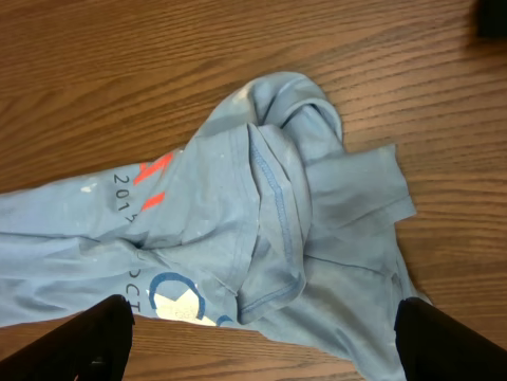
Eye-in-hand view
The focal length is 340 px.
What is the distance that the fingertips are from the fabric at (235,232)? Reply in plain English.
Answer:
The fabric at (235,232) lies roughly 20.3 cm from the fingertips.
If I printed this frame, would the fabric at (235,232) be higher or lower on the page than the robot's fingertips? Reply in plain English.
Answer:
In the frame, the fabric at (235,232) appears higher than the robot's fingertips.
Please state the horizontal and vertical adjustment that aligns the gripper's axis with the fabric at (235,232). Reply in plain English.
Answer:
To center the fabric at (235,232) on the tool axis, the gripper moves 2.5 cm to the left and 8.6 cm down.
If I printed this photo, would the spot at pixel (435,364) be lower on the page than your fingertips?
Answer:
Yes.
